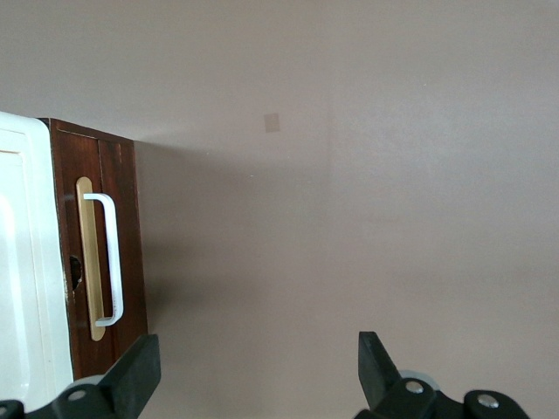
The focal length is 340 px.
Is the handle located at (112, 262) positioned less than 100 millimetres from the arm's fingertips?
No.
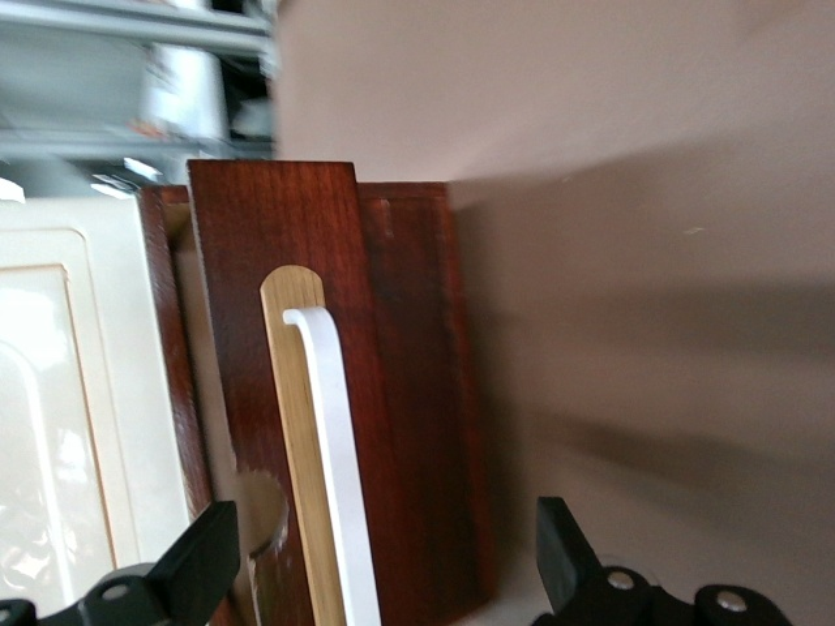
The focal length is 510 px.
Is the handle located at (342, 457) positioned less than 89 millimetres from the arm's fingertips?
Yes.
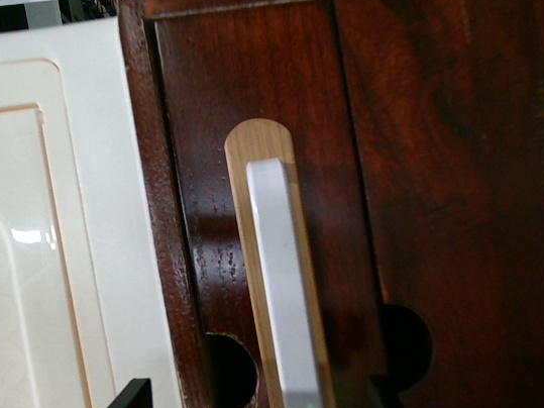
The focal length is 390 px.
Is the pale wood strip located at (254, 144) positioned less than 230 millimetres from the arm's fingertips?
Yes.
